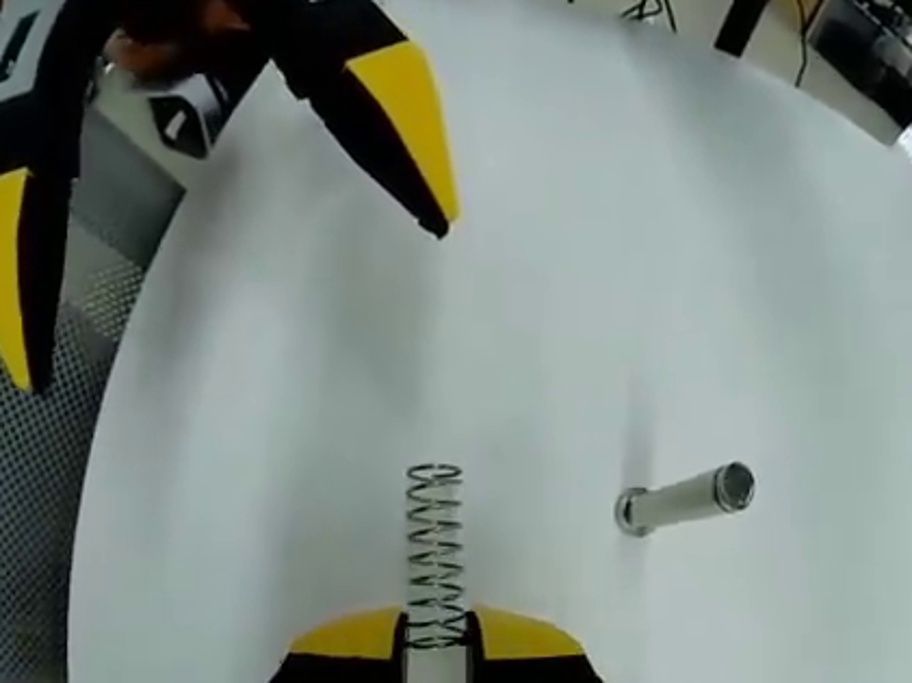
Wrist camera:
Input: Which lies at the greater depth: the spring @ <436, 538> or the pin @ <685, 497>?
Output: The spring is the more distant one.
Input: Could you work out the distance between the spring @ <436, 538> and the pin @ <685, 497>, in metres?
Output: roughly 0.075 m
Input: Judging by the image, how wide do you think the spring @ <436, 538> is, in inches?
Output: 0.7 in wide.
